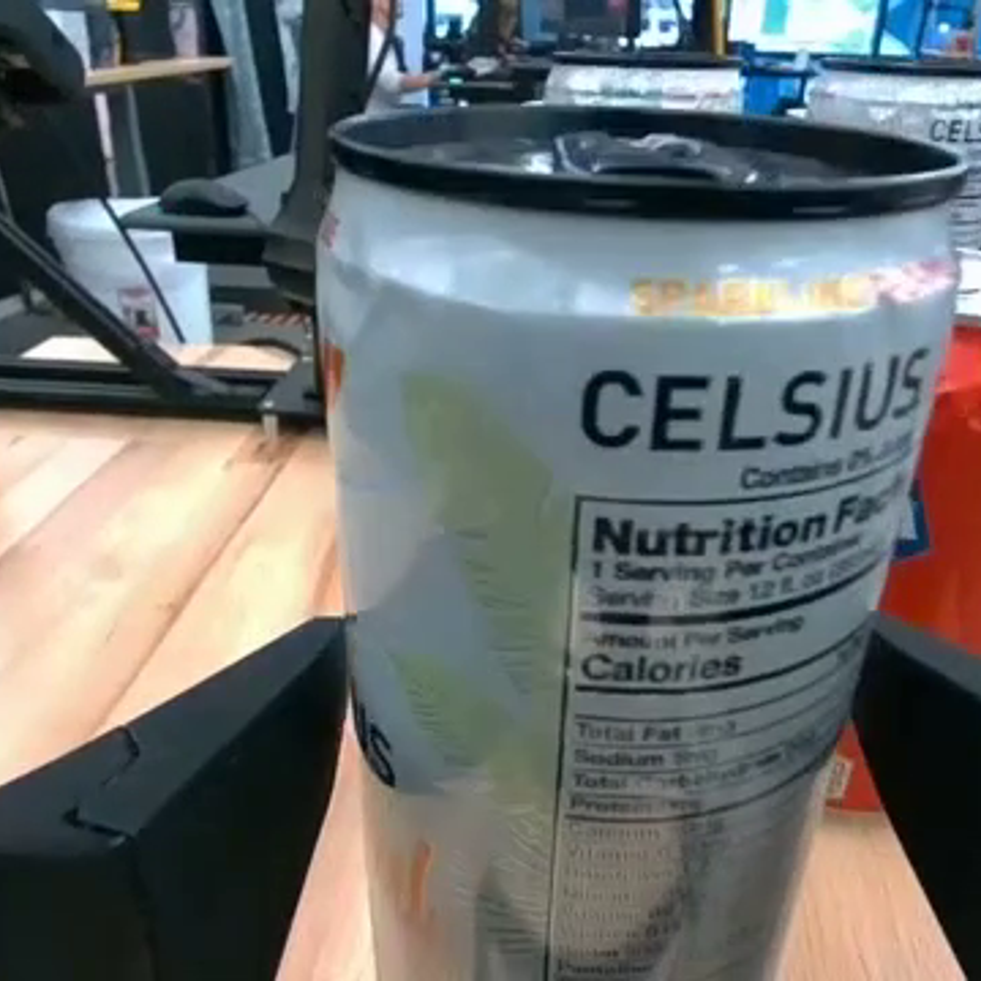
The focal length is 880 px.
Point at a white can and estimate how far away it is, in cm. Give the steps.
Location: (649, 80)
Endpoints: (552, 74), (742, 84)
Size in pixels = sqrt((742 - 552)^2 + (84 - 74)^2) = 190 px
Actual size: about 5.2 cm
Distance from the camera = focal length * actual size / size in pixels = 880 * 5.2 / 190 = 24.1 cm
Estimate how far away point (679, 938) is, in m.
0.092
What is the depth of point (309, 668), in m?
0.089
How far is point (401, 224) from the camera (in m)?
0.071
